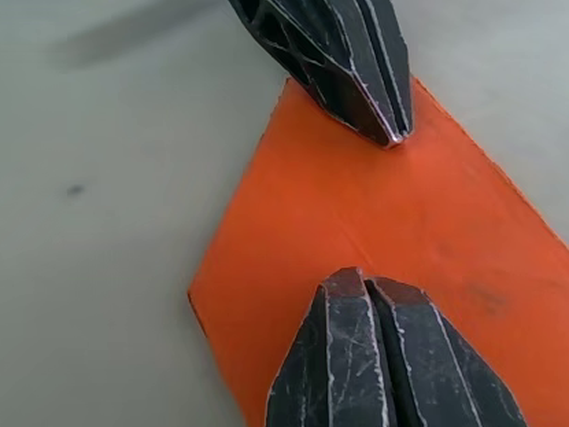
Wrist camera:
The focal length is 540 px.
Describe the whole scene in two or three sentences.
A flat orange item with straight edges and angled corners lies on a plain, pale grey surface. Two dark, scuffed gripper fingers reach in from the top and bottom of the view, with their tips over the orange item. There is a small dark smudge on the pale surface to the left.
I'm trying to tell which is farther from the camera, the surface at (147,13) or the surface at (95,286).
The surface at (147,13) is further.
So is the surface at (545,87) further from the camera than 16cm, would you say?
No
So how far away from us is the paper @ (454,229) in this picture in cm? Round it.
Close to 11cm.
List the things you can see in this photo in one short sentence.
Two dark gripper fingers, a flat orange sheet-like item and a pale grey surface are in view.
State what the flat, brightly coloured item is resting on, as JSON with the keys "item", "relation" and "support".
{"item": "flat orange sheet-like item", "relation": "on", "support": "pale grey surface"}
